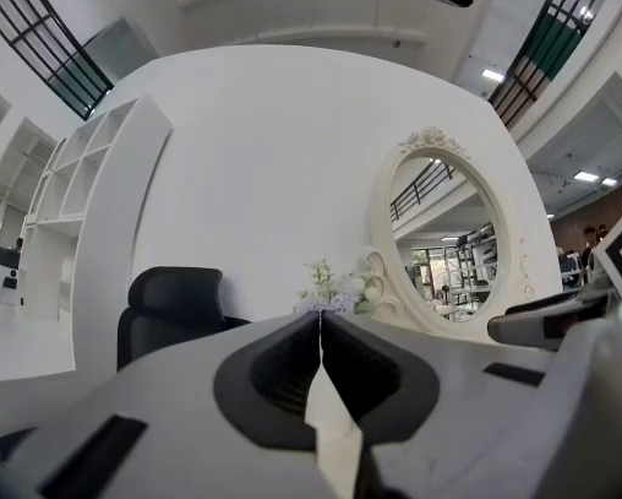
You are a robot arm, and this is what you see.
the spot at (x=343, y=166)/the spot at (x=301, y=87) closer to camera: the spot at (x=343, y=166)
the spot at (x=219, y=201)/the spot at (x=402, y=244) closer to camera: the spot at (x=402, y=244)
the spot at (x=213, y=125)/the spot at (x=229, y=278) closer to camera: the spot at (x=229, y=278)
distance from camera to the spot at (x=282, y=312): 52.9 centimeters
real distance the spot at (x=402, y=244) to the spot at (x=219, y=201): 62.6 centimeters
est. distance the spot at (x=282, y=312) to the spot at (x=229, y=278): 19.8 centimeters
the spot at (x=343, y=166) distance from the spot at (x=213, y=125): 67.5 centimeters
